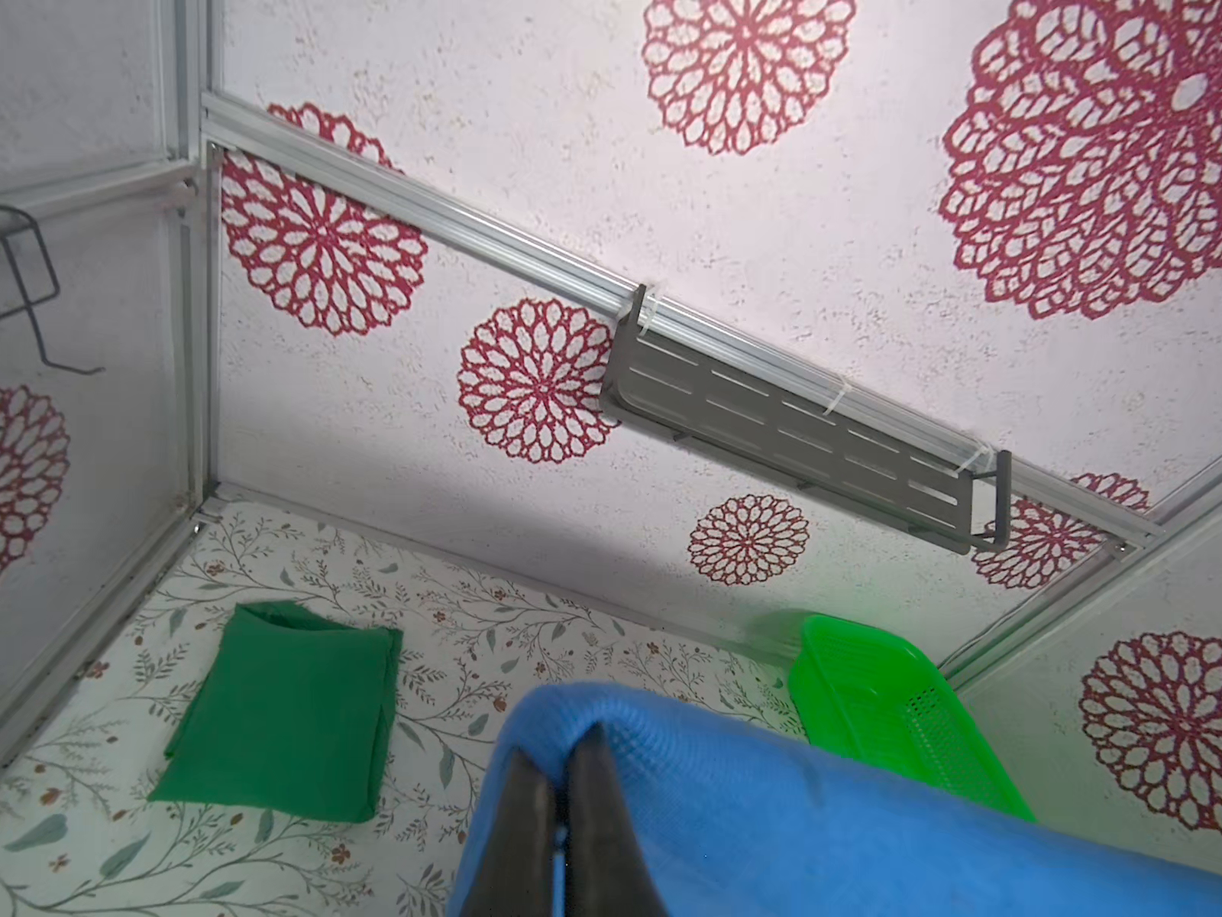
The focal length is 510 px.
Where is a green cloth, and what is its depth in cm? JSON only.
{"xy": [280, 740], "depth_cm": 45.2}
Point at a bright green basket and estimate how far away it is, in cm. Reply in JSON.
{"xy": [880, 711], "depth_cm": 81.2}
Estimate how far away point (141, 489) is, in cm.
59.1
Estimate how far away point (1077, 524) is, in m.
0.705
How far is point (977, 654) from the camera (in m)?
0.835
